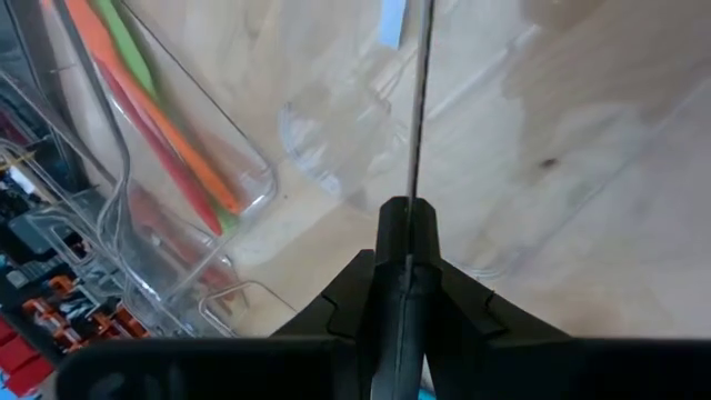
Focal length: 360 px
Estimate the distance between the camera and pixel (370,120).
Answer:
6.7 inches.
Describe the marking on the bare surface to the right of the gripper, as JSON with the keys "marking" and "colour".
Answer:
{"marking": "small spot", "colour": "dark brown"}
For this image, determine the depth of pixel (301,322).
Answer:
2.4 inches.
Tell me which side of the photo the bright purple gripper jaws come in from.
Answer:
The bottom, but they're black, not purple.
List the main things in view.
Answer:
Colourful utensils, clear container, wire rack, wooden surface, black gripper
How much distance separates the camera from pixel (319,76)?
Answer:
6.8 inches.
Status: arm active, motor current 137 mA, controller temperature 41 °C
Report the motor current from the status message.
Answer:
The motor current is 137 mA.
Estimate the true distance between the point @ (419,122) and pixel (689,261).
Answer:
4.3 inches.
